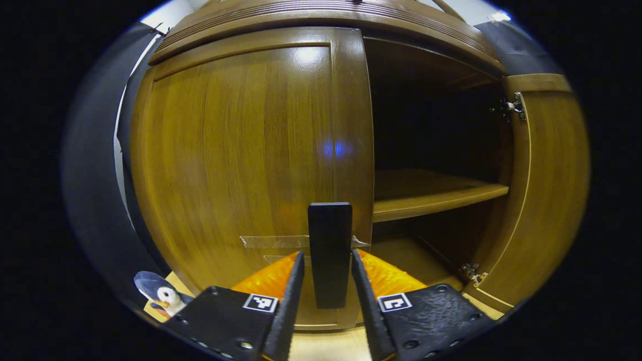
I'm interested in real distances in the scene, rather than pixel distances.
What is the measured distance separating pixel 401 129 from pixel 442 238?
0.361 m

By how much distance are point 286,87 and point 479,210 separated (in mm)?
392

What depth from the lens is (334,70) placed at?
128mm

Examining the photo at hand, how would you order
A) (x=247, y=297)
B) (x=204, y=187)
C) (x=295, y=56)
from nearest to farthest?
(x=247, y=297) < (x=295, y=56) < (x=204, y=187)

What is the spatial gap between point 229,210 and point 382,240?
511mm

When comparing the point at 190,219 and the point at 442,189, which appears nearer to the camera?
the point at 190,219

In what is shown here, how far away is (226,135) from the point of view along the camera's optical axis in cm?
13.6

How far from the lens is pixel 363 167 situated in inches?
5.98

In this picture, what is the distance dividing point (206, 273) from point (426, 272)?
0.475 metres

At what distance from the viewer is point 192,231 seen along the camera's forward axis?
0.157 m

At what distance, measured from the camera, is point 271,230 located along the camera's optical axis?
16.4 centimetres

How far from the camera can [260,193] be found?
153 mm

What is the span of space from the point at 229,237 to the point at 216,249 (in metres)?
0.031

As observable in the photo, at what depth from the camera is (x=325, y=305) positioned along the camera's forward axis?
14.7 centimetres

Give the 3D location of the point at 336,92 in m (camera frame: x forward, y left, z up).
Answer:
(0.134, -0.012, 0.084)

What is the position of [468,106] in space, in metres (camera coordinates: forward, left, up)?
(0.232, -0.288, 0.163)

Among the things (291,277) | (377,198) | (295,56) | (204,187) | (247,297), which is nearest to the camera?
(247,297)

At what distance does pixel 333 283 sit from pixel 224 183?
14.5cm

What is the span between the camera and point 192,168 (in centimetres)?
14.0

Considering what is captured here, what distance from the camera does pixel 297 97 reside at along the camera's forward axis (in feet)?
0.437

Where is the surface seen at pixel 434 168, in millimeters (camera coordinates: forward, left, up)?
(382, -282, 33)

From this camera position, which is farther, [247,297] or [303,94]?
[303,94]

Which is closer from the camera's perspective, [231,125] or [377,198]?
[231,125]
